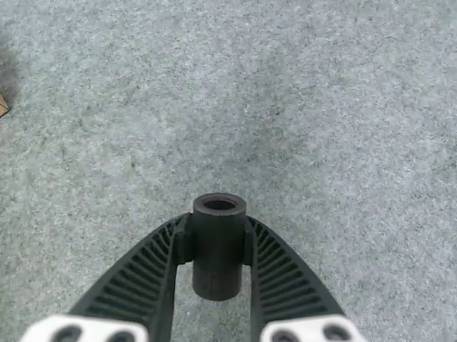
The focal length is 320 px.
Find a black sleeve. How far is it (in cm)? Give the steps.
Position in the image: (218, 239)
Edge pixels: (219, 193), (219, 300)
Apparent size = 300 - 193 = 107 px
True size: about 4.5 cm
Distance = focal length * true size / apparent size = 320 * 4.5 / 107 = 13.5 cm
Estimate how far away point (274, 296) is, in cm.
9.2
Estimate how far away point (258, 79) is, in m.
0.325
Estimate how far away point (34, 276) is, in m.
0.273
